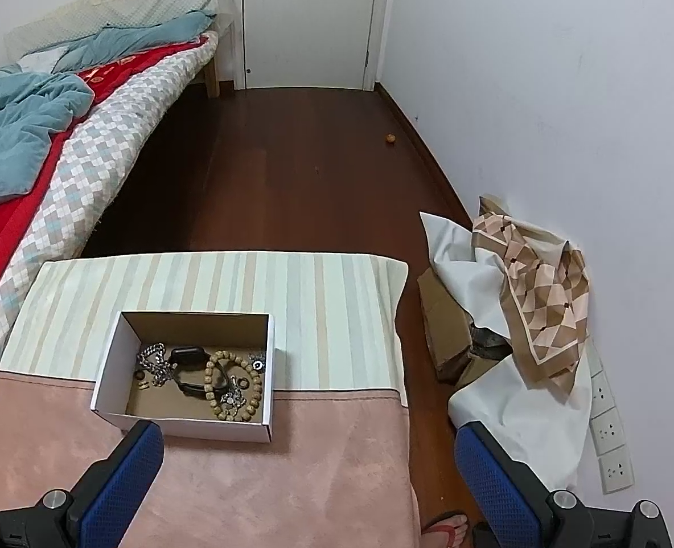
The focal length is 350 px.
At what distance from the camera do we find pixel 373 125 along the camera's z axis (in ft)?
6.11

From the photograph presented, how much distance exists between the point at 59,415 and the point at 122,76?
48.19 inches

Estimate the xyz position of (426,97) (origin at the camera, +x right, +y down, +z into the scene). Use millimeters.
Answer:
(443, -867, 1522)

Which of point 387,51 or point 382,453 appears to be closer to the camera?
point 382,453

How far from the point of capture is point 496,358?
2.404 ft

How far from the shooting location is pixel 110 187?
25.43 inches

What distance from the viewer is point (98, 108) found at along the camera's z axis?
2.626ft

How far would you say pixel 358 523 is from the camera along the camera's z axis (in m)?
0.29

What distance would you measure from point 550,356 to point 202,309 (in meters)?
0.67

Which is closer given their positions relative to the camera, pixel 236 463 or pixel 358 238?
pixel 236 463

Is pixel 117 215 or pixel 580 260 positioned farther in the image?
pixel 117 215

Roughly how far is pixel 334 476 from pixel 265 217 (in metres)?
1.04

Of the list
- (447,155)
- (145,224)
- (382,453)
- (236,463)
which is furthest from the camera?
(447,155)

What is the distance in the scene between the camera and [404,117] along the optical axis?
1829mm

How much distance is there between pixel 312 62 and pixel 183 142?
1.07m

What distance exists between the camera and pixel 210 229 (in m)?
1.18

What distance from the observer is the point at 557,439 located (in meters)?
0.60

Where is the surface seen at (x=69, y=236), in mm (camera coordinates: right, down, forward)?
(-496, -90, 520)

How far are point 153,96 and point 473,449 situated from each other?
1253mm

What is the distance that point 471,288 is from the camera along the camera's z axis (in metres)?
0.81

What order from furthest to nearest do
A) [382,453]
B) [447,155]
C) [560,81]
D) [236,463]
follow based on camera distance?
[447,155] > [560,81] > [382,453] > [236,463]

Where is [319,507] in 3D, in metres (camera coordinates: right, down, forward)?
(-0.014, 0.233, 0.298)

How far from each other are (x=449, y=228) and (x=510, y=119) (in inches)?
16.64
